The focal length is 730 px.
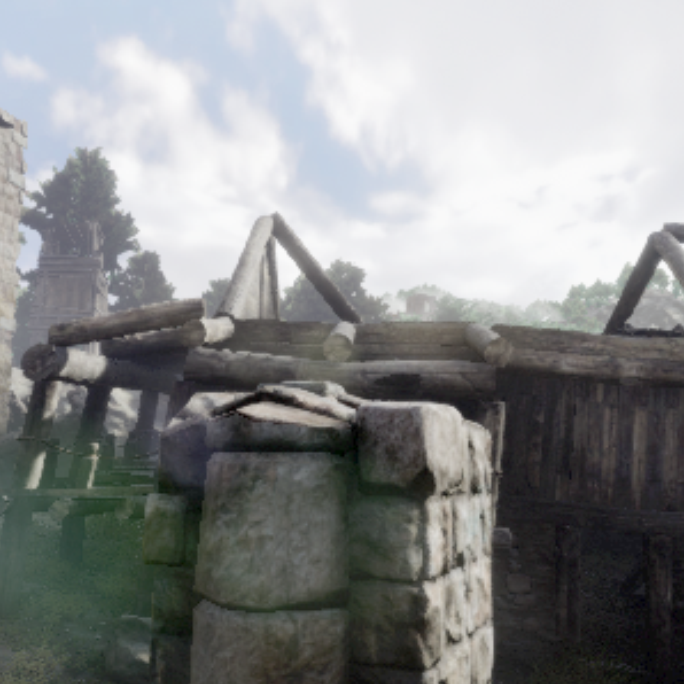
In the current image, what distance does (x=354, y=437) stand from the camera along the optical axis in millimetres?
3024

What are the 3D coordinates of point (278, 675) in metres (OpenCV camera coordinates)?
(-0.24, 1.26, 2.66)

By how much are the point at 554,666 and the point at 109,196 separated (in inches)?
1680

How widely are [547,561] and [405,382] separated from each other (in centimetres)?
434

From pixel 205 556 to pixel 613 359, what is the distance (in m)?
11.3

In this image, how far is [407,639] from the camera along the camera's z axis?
280 cm

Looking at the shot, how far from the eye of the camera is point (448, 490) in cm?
318

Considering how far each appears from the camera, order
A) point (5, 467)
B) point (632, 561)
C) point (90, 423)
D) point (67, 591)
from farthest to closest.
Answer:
point (632, 561)
point (5, 467)
point (90, 423)
point (67, 591)

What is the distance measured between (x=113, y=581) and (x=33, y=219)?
3824 centimetres

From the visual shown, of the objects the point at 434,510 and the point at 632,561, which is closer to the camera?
the point at 434,510

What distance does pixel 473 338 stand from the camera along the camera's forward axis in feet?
38.4

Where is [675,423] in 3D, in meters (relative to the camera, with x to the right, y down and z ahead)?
(5.50, 1.41, 12.80)

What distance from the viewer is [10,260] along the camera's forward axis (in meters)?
20.0

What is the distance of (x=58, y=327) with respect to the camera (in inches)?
443

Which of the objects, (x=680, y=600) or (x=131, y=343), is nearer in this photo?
(x=680, y=600)

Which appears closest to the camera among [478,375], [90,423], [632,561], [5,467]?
[478,375]

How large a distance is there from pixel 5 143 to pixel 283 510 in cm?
2060

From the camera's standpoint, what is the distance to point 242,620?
2.74 meters

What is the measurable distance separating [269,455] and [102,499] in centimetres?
873

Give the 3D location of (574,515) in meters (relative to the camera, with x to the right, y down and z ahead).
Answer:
(3.83, 2.94, 12.52)

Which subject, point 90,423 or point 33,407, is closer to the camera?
point 33,407

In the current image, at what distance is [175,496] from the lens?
10.7ft

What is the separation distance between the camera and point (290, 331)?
43.3 ft
